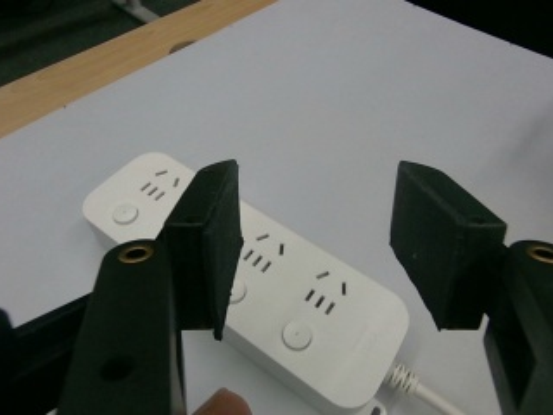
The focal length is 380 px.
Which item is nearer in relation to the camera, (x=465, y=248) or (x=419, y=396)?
(x=465, y=248)

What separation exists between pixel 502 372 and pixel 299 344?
0.406ft

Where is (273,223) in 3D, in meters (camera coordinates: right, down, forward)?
(-0.001, 0.010, 0.227)

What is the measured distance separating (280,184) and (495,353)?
0.220 m

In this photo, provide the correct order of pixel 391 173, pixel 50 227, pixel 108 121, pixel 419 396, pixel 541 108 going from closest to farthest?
1. pixel 419 396
2. pixel 50 227
3. pixel 391 173
4. pixel 108 121
5. pixel 541 108

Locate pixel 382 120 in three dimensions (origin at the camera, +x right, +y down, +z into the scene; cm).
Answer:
(9.5, -7.8, 33.0)

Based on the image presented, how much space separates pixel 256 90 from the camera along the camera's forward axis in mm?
350

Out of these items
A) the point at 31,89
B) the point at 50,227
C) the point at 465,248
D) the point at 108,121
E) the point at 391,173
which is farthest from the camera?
the point at 31,89

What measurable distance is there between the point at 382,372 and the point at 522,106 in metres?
0.303

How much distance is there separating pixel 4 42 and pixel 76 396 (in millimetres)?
1969

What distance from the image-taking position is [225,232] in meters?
0.093

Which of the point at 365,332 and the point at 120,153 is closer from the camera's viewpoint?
the point at 365,332

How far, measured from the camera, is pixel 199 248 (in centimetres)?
7.9

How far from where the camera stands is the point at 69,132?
1.029 feet

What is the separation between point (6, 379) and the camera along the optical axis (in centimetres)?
6.1

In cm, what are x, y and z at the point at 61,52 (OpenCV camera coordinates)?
(-86.0, -61.9, 151.3)

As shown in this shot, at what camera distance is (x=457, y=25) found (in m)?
0.428

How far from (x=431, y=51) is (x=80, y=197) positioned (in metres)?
0.369

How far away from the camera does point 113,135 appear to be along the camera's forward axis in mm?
312

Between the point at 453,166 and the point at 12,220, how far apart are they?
1.088ft

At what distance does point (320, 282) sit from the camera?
0.673ft

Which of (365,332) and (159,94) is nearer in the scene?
(365,332)

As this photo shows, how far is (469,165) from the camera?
0.984ft
